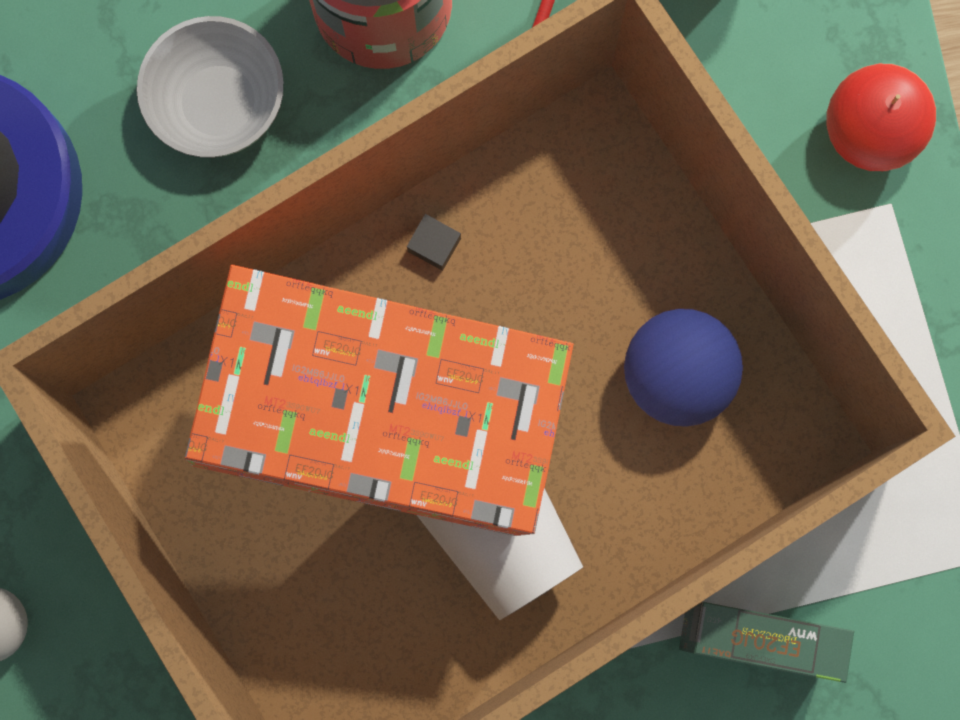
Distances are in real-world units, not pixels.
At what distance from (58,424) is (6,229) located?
0.143 m

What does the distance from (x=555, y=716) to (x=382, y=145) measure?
1.110ft

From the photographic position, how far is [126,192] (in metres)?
0.939

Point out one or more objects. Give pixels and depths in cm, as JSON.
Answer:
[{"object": "bowl", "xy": [210, 86], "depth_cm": 94.5}, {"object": "ball", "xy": [683, 367], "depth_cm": 85.0}]

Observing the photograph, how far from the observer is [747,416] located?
91.2 cm

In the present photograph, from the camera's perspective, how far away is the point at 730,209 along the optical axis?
0.890m

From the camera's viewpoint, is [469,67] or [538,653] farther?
[538,653]

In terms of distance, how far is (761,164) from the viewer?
0.815 metres

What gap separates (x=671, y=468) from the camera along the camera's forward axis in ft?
2.978

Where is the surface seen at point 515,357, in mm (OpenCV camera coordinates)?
(18, -1, 779)

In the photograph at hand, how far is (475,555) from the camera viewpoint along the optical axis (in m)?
0.838

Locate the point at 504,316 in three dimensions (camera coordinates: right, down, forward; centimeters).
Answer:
(1.5, -2.6, 92.2)

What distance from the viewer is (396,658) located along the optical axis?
2.925 feet

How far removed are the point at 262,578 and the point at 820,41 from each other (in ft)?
1.533

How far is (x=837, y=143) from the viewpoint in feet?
2.984

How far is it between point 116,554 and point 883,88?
1.630 feet

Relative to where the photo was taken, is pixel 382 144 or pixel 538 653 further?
pixel 538 653

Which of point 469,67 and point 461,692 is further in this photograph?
point 461,692
